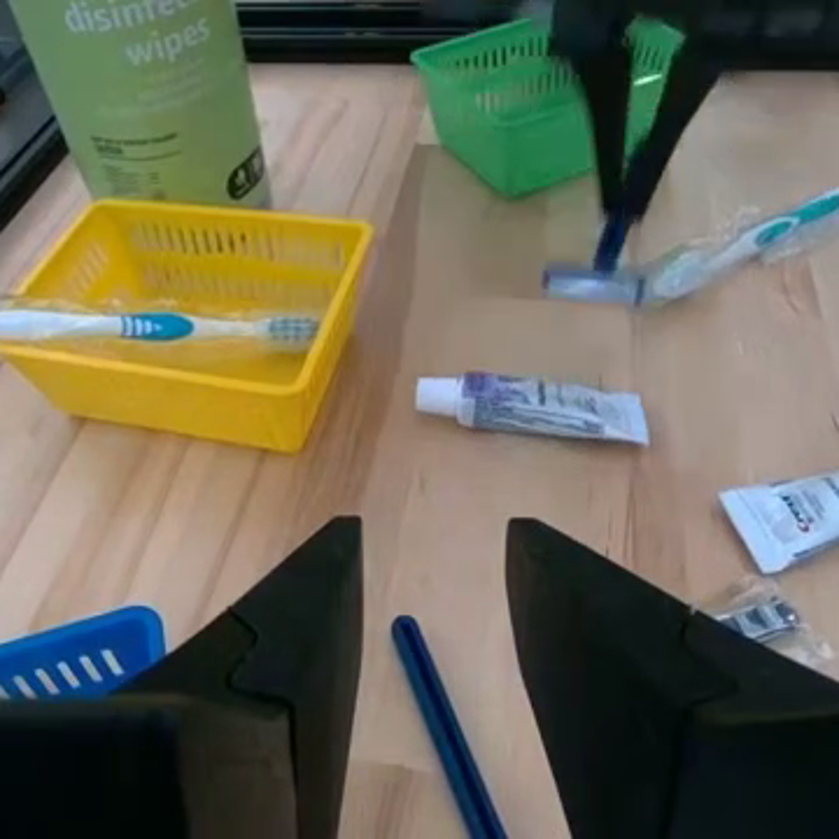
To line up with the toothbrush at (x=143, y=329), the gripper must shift left.
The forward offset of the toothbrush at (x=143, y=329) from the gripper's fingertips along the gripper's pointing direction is 9.4 inches.
